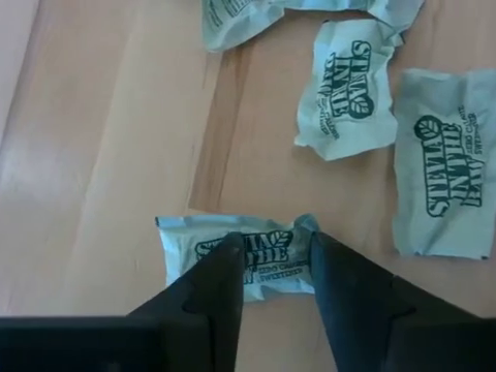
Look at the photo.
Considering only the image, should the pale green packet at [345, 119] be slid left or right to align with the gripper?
left
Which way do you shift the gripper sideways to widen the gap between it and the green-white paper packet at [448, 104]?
left
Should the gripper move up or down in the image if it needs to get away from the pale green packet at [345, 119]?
down
